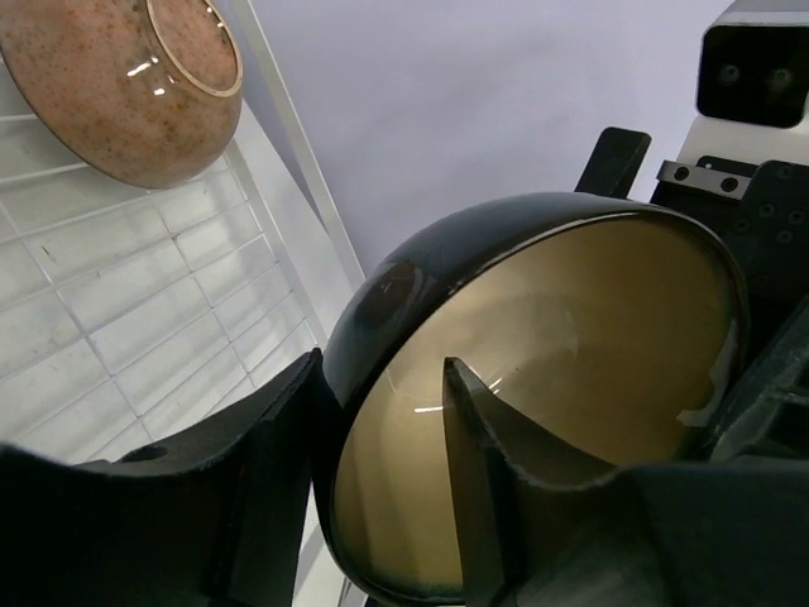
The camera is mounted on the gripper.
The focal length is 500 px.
[request] For the next grasp on the brown bowl at (133,81), shift left or shift right?
[reply] left
[request] how far forward must the claw go to be level with the brown bowl at (133,81)
(in centimeters) Leave out the unit.
[reply] 15.6
